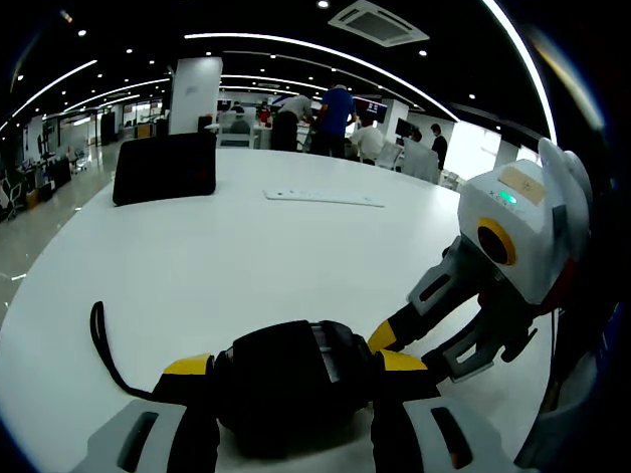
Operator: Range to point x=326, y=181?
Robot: Estimated at 59.3 cm.
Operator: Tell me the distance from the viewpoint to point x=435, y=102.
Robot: 423.5 cm or so.
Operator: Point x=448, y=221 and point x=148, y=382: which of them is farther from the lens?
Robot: Point x=448, y=221 is more distant.
